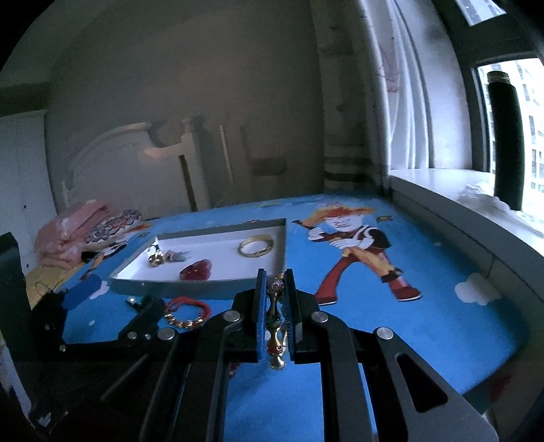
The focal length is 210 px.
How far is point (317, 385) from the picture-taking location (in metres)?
0.13

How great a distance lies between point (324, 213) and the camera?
1.548ft

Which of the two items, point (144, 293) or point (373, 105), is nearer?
point (144, 293)

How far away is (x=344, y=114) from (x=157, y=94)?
1050 millimetres

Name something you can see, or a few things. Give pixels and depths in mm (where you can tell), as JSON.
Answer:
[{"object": "tray", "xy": [190, 287], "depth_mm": 243}, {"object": "gold beaded bracelet", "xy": [274, 316]}]

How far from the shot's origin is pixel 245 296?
0.304ft

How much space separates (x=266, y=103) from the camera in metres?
0.94

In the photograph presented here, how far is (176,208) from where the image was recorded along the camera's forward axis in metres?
1.15

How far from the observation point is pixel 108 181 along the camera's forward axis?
1.09m

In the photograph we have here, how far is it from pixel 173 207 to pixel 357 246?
1116mm

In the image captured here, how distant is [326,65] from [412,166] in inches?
20.33

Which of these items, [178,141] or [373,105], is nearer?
[373,105]

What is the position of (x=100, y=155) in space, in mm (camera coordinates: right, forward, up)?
(-1202, 1025, 479)

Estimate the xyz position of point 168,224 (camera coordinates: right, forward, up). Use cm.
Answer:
(-31.9, 58.1, 0.2)

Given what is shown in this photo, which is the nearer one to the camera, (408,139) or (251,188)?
(408,139)

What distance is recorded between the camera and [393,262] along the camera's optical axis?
0.835 feet

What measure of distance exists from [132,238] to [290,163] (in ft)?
2.66

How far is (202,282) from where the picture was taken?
0.778 feet
